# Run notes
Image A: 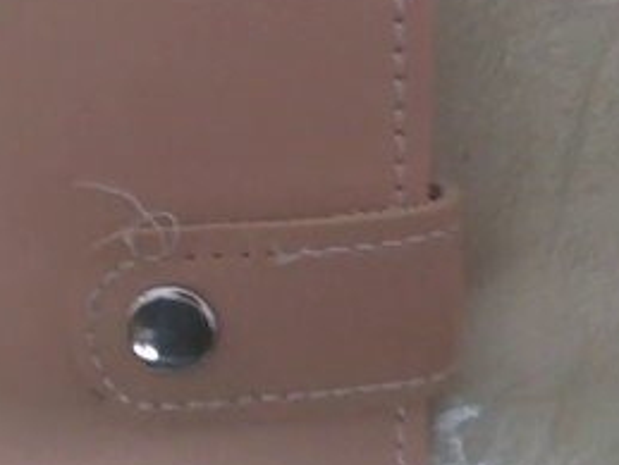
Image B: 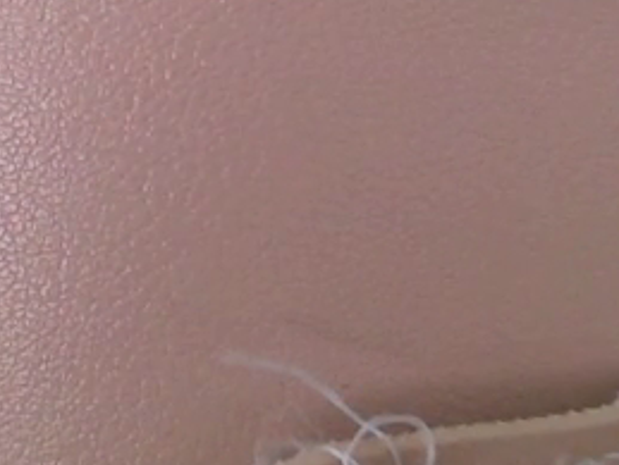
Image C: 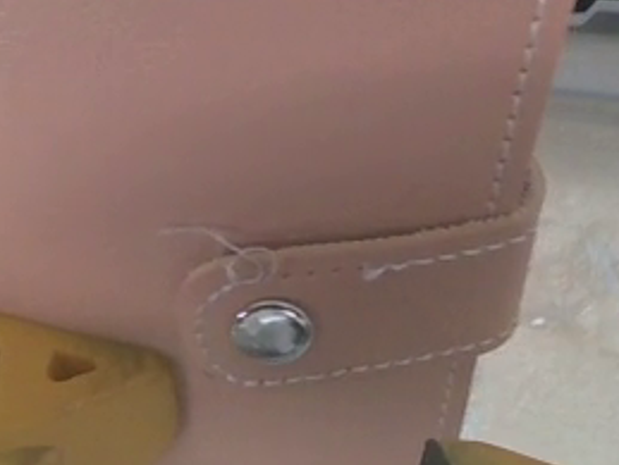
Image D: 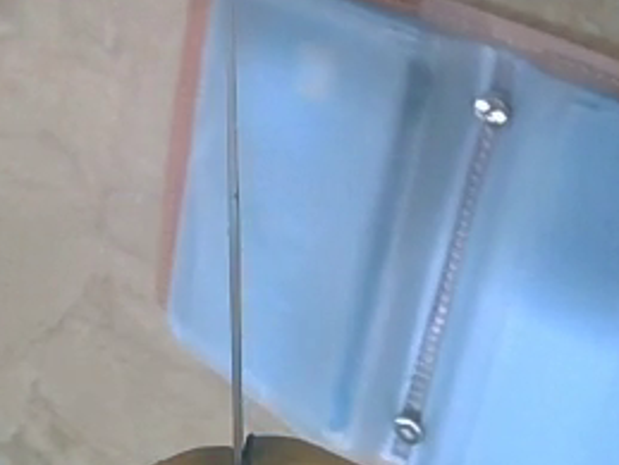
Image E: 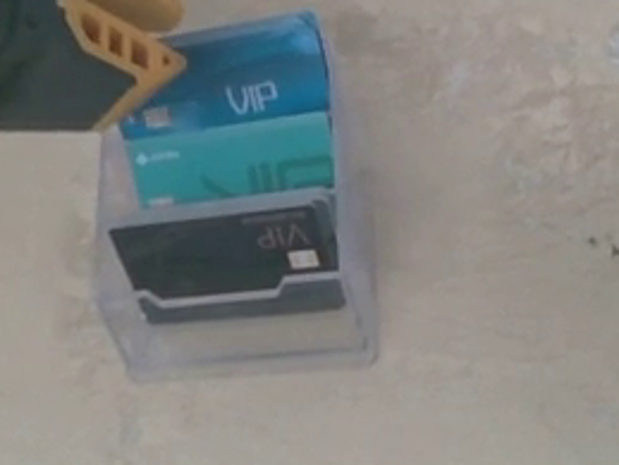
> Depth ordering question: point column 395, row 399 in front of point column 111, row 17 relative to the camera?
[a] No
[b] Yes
[a]
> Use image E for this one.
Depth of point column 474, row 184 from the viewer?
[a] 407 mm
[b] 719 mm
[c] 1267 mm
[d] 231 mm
[a]
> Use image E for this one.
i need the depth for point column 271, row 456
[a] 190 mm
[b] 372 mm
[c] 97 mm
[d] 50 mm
[b]
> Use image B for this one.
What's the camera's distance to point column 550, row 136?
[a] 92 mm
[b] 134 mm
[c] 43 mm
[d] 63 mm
[d]
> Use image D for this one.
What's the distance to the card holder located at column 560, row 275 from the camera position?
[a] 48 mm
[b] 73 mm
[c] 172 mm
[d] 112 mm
[c]
